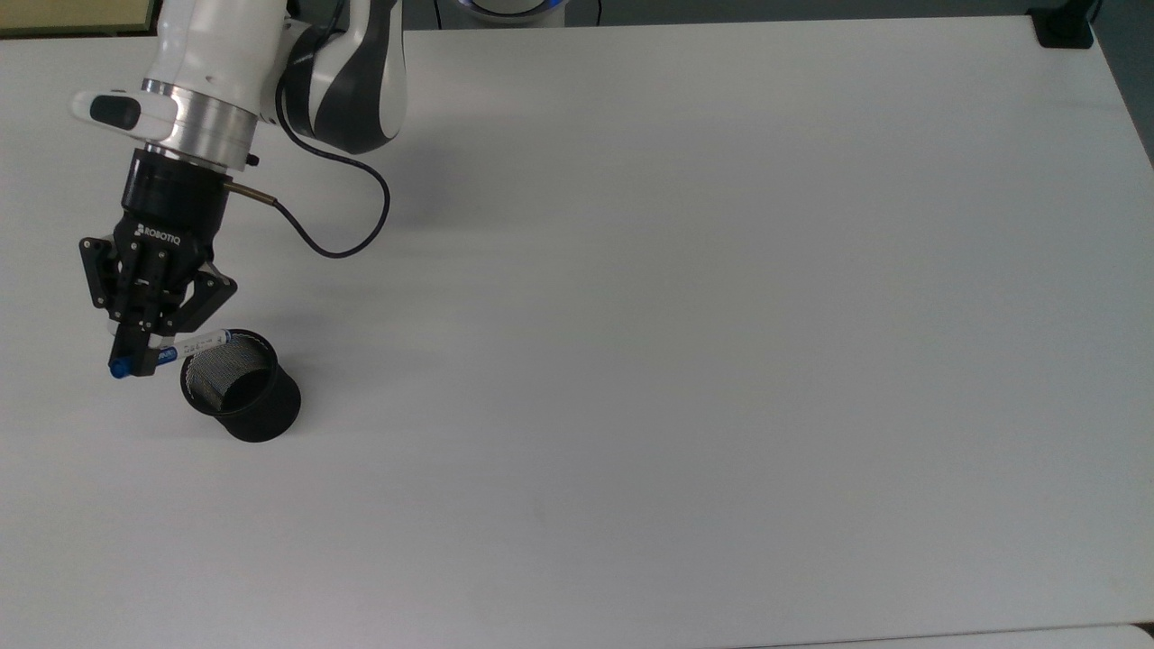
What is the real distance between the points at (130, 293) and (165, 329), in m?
0.040
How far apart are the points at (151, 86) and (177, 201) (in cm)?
8.9
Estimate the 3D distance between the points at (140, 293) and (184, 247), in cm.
5.8
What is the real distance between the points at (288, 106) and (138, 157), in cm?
13.3
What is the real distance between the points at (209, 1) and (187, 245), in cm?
18.7
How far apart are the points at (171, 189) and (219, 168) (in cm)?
4.3
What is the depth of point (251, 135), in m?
0.658
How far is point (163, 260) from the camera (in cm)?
63.3
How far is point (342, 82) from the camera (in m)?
0.687
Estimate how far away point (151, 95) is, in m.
0.601
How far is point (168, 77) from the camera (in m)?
0.610
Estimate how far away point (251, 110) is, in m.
0.644
